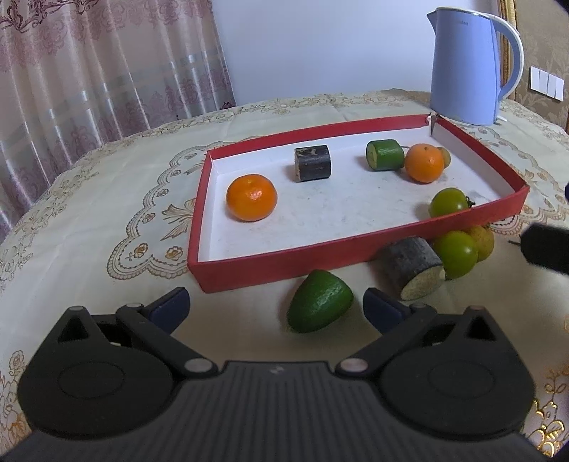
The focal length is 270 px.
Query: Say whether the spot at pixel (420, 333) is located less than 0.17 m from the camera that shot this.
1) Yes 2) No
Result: 1
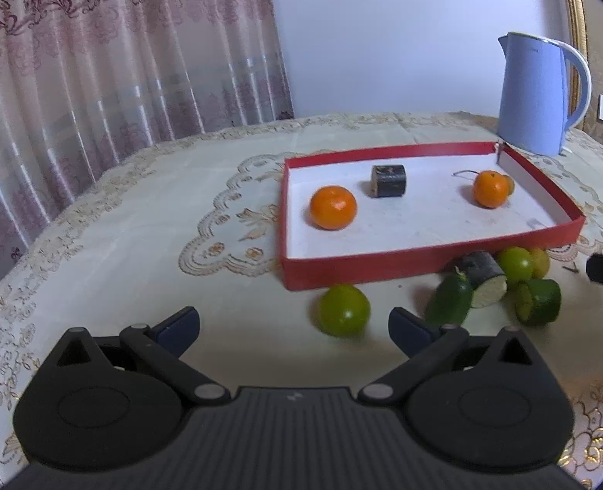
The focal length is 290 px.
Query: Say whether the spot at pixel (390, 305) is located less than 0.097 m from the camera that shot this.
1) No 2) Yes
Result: 1
